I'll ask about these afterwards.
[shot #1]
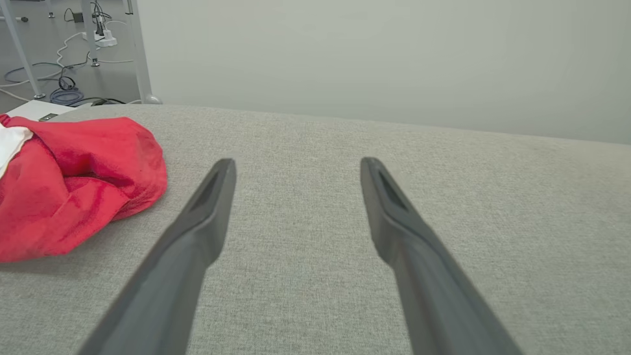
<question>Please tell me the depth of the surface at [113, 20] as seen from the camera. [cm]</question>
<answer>From the lens, the surface at [113, 20] is about 191.8 cm away.</answer>
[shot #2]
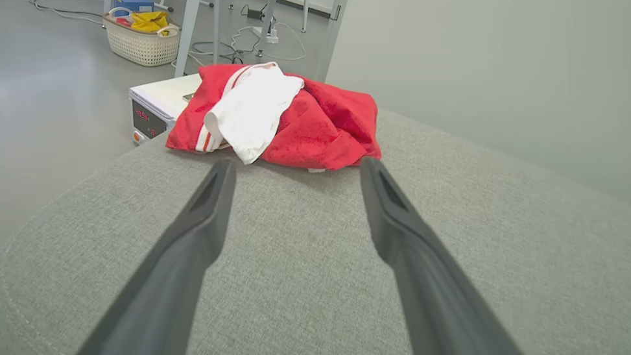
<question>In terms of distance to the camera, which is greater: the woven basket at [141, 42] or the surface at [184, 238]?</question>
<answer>Of the pair the woven basket at [141, 42] and the surface at [184, 238], the one farther out is the woven basket at [141, 42].</answer>
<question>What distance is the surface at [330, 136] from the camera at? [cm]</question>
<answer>From the viewpoint of this photo, the surface at [330, 136] is 30.4 cm away.</answer>
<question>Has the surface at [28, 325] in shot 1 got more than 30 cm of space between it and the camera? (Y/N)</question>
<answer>N</answer>
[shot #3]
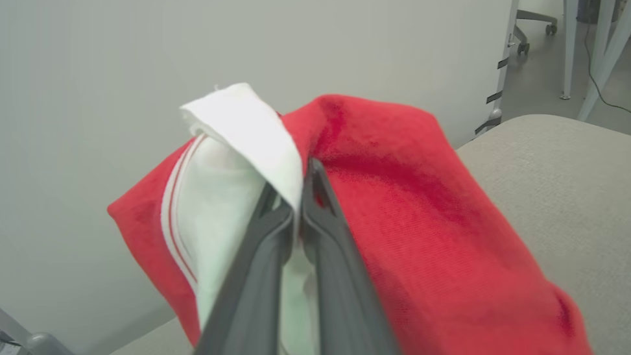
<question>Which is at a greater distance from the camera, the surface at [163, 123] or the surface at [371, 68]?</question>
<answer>As for the surface at [163, 123] and the surface at [371, 68], the farther away is the surface at [371, 68].</answer>
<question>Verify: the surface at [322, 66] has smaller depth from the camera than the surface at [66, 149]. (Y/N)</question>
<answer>N</answer>
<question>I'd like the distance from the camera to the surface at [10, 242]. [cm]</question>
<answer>From where the picture was taken, the surface at [10, 242] is about 42.8 cm away.</answer>
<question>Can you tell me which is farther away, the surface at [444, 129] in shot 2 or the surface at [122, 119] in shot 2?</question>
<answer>Of the surface at [444, 129] in shot 2 and the surface at [122, 119] in shot 2, the one with the larger depth is the surface at [122, 119] in shot 2.</answer>
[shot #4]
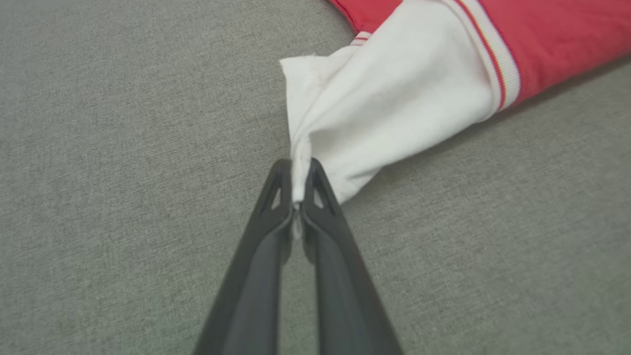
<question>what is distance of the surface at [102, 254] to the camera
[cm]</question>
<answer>From where the picture was taken, the surface at [102, 254] is about 14.2 cm away.</answer>
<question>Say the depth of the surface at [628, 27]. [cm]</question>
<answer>From the lens, the surface at [628, 27] is about 16.9 cm away.</answer>
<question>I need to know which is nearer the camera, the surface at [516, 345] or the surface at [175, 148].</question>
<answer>Between the surface at [516, 345] and the surface at [175, 148], the one more in the foreground is the surface at [516, 345].</answer>
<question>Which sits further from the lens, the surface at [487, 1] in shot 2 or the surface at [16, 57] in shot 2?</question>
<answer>Between the surface at [487, 1] in shot 2 and the surface at [16, 57] in shot 2, the one that lies farther from the camera is the surface at [16, 57] in shot 2.</answer>
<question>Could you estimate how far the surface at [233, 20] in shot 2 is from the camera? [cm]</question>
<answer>In camera coordinates, the surface at [233, 20] in shot 2 has a depth of 210.5 cm.</answer>
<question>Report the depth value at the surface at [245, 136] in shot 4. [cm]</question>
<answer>The range from the camera to the surface at [245, 136] in shot 4 is 16.7 cm.</answer>
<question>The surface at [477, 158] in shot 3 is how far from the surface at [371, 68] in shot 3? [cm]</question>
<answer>Going straight from the surface at [371, 68] in shot 3 to the surface at [477, 158] in shot 3 covers 25.0 cm.</answer>
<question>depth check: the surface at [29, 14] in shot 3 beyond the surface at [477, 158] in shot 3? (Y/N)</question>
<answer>N</answer>
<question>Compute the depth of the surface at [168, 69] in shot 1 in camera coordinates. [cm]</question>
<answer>The distance between the camera and the surface at [168, 69] in shot 1 comes out to 64.0 cm.</answer>
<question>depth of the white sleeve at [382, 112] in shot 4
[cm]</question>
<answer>The range from the camera to the white sleeve at [382, 112] in shot 4 is 13.5 cm.</answer>
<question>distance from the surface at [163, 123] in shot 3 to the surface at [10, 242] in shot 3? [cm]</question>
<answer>Taking depth into account, the surface at [163, 123] in shot 3 and the surface at [10, 242] in shot 3 are 29.0 cm apart.</answer>
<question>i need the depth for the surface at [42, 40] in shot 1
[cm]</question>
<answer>Measured from the camera, the surface at [42, 40] in shot 1 is 153.1 cm away.</answer>
